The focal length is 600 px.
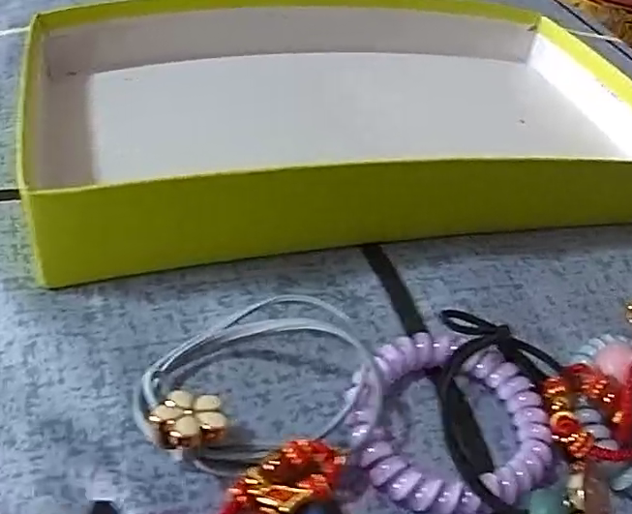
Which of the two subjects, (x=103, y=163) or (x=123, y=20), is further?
(x=123, y=20)

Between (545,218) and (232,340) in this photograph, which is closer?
(232,340)

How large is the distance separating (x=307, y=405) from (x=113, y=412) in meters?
0.047

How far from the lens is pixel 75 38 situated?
243mm

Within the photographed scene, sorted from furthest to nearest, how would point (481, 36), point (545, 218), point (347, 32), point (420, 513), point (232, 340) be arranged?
point (481, 36), point (347, 32), point (545, 218), point (232, 340), point (420, 513)

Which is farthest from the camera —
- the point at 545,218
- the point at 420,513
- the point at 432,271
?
the point at 545,218

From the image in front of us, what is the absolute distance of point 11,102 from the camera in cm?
23.1

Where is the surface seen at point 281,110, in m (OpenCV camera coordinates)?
(-0.013, -0.060, 0.239)

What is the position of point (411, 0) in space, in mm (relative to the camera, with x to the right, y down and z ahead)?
(54, -136, 293)

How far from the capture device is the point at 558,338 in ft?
0.562

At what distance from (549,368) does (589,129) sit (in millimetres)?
176

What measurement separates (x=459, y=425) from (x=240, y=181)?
8.2 centimetres

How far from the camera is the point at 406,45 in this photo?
0.303 m

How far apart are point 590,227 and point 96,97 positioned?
0.207 m

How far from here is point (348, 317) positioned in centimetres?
16.4

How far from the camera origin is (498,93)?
28.9 cm

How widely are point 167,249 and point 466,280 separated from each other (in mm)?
90

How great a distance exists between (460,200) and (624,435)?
0.281 feet

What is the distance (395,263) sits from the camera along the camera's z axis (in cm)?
18.1

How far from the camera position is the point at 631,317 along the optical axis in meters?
0.186

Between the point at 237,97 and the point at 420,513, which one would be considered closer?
the point at 420,513

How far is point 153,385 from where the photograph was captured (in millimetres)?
138

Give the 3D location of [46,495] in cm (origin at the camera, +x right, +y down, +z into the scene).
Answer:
(-5.8, 5.1, 11.2)
